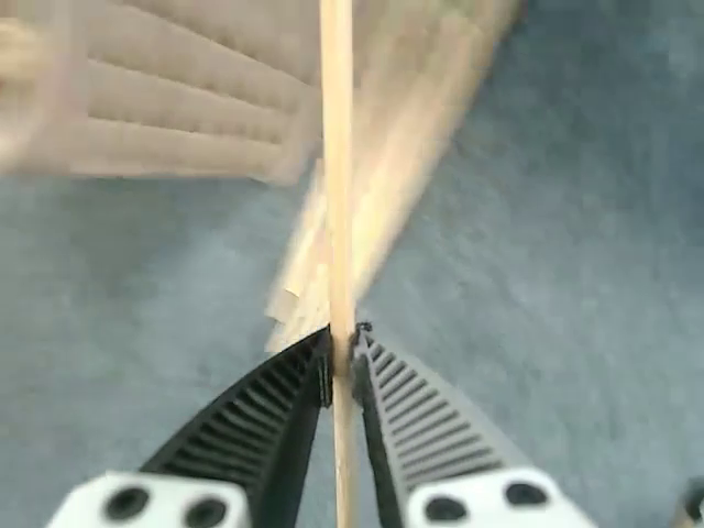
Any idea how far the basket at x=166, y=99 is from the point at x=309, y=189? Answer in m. 0.097
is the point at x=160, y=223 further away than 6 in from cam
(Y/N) Y
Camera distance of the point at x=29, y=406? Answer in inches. 13.3
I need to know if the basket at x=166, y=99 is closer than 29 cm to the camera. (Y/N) Y
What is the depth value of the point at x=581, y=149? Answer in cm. 20.9
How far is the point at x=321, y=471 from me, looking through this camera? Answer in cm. 27.3
